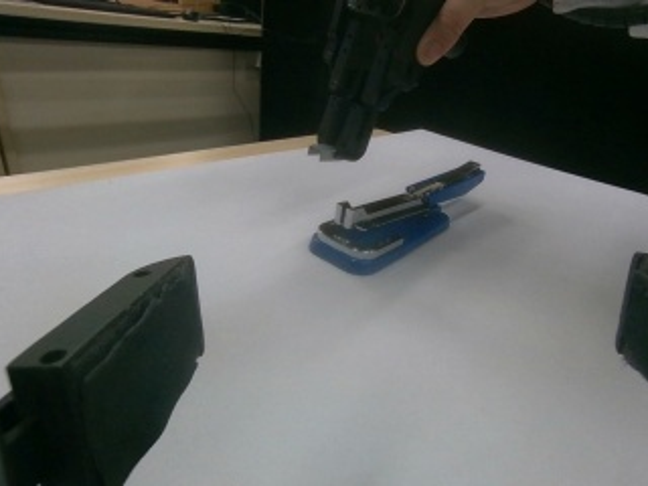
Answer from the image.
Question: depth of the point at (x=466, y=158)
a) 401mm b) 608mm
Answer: b)

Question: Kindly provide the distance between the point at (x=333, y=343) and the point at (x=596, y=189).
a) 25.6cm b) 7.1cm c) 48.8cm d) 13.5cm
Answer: c)

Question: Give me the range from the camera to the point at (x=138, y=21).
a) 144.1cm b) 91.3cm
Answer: a)

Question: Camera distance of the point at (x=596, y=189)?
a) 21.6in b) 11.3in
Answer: a)

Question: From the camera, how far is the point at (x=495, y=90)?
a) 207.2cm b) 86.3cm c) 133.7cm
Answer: b)

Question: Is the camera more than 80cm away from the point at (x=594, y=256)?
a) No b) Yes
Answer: a)

